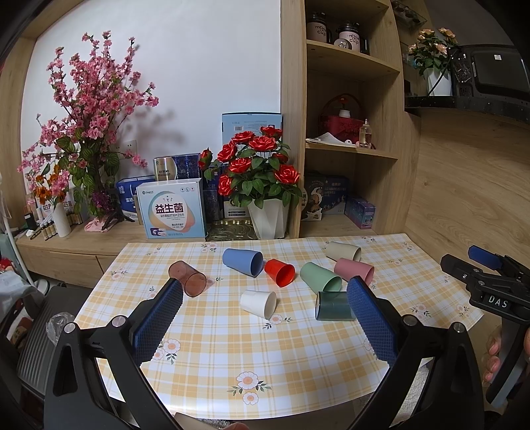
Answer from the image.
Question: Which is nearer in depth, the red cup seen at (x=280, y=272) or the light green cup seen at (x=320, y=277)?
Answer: The light green cup

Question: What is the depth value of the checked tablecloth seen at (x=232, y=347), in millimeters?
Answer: Approximately 349 mm

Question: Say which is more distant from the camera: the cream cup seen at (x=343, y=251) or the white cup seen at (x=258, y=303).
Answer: The cream cup

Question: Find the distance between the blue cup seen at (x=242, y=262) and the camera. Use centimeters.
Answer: Approximately 54.3 cm

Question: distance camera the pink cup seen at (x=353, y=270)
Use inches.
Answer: Approximately 19.4 in

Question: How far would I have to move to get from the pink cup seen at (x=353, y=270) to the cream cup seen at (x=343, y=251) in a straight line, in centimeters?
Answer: Approximately 10.4 cm

